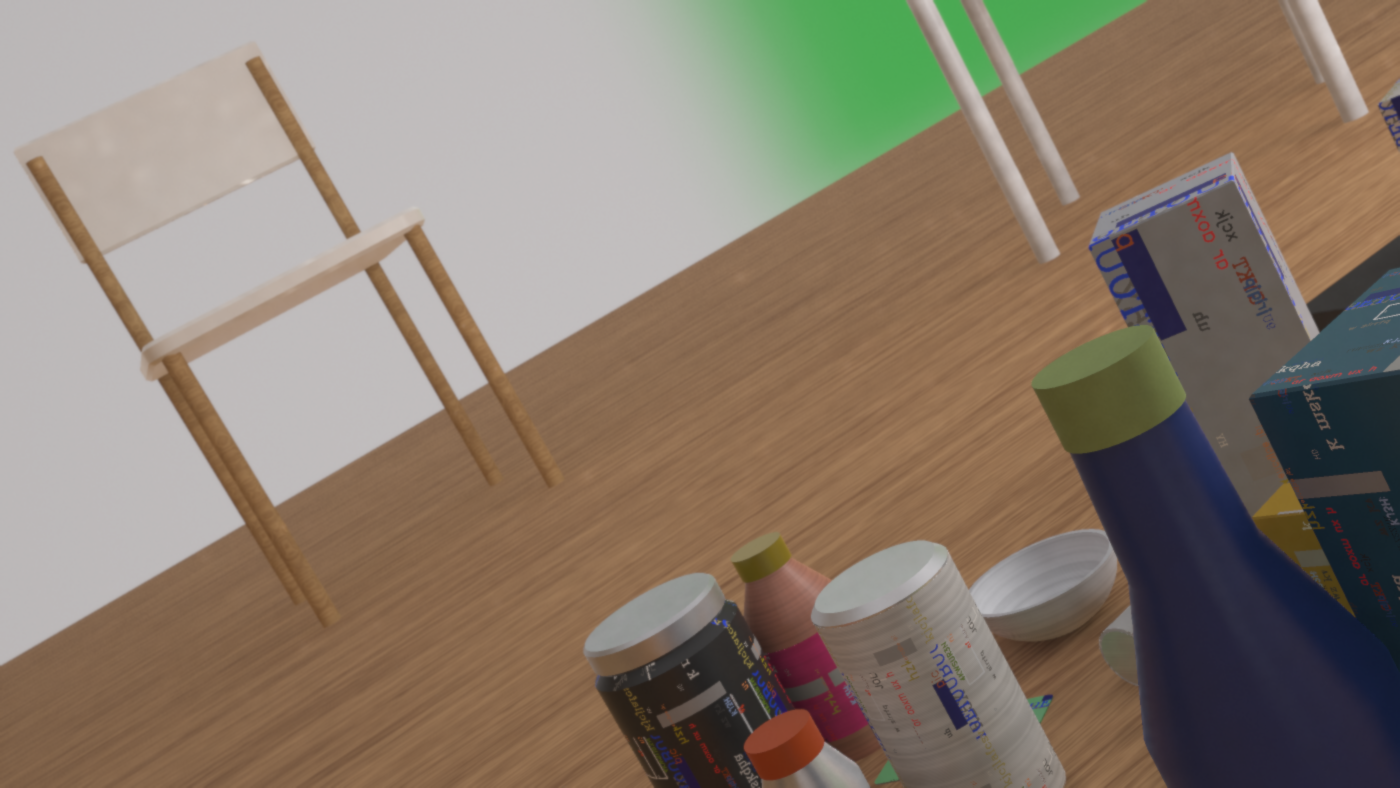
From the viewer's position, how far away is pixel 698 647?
697 mm

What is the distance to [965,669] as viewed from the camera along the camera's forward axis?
1.959 feet

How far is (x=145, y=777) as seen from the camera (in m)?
1.68

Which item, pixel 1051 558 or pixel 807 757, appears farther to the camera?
pixel 1051 558

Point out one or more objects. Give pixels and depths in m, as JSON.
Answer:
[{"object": "jar", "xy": [686, 683], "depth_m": 0.694}]

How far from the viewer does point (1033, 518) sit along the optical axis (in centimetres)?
96.1

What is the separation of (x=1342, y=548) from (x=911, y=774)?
0.30 m

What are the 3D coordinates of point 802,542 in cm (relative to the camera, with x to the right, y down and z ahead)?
(8.5, 12.3, 119.0)

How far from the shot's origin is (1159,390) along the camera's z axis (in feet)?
1.04

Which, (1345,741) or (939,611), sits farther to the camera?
(939,611)

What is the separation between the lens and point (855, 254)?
294.1 cm

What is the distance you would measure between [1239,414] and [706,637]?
26.9cm

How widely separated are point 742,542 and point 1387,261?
57.5 cm

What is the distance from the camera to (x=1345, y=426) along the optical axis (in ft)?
1.07

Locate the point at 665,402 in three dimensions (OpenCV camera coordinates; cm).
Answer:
(-5.7, 1.4, 236.0)

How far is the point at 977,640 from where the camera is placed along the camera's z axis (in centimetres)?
60.4

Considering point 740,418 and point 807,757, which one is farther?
point 740,418

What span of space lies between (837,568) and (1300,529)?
542 millimetres
